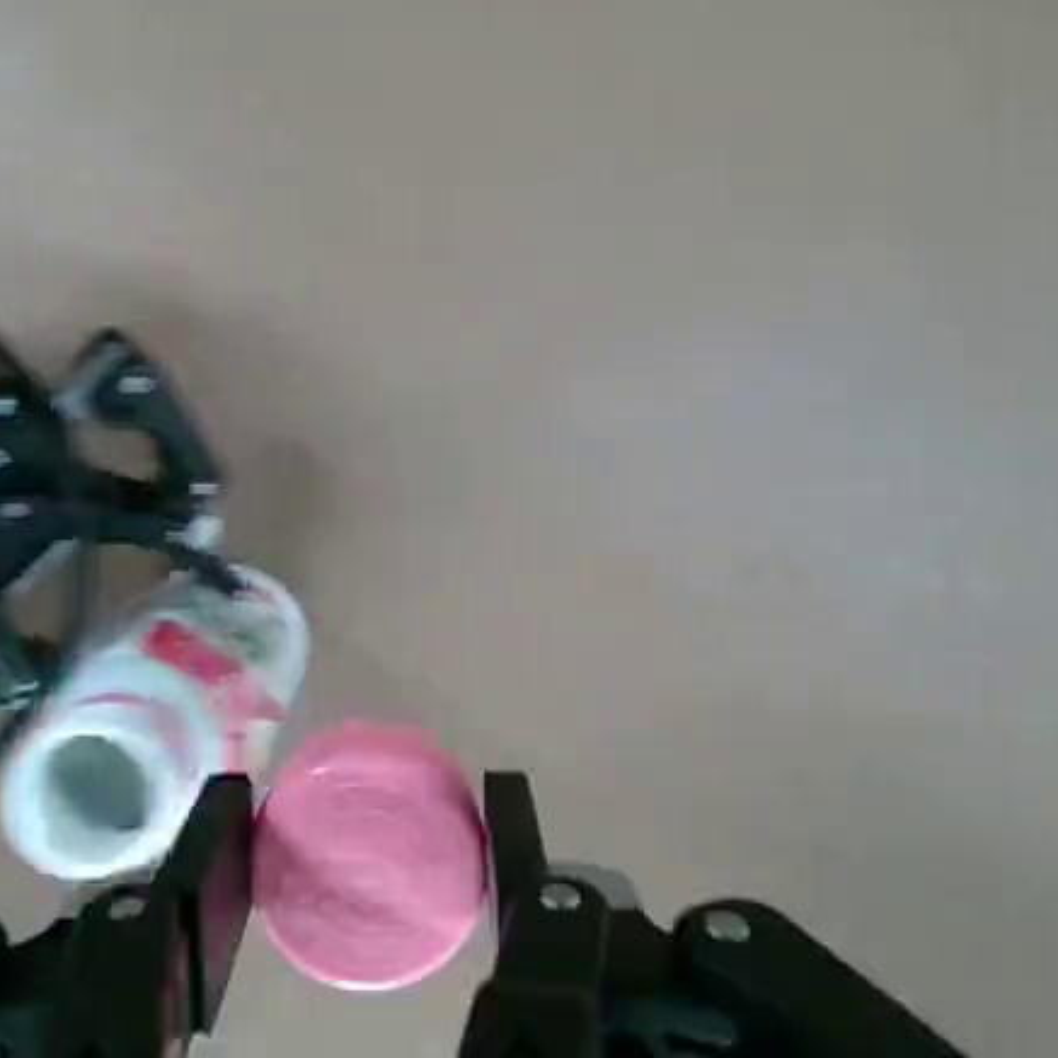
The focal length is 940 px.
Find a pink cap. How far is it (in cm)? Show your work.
Position in the image: (366, 853)
Endpoints: (370, 725), (370, 989)
Span in the image = 989 - 725 = 264 px
True span ≈ 4.0 cm
Distance = focal length * true span / span in the image = 940 * 4.0 / 264 = 14.2 cm
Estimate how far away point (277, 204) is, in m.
0.386
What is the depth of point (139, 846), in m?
0.236
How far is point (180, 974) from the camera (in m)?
0.108
